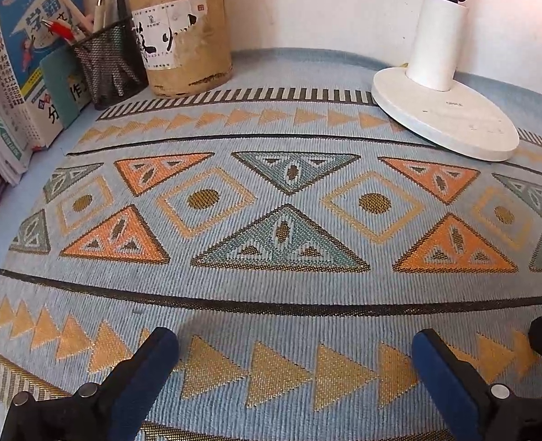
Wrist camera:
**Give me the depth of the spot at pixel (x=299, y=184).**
Looks like 16.6 centimeters.

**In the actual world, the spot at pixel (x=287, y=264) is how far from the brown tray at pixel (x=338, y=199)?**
I can't answer that: there isn't a brown tray in the photo.

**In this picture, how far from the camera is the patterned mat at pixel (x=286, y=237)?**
It's roughly 14.1 centimeters from the lens.

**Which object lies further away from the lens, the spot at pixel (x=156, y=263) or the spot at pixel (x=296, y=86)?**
The spot at pixel (x=296, y=86), it's more distant.

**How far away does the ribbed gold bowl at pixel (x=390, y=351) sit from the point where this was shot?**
I can't see the ribbed gold bowl here.

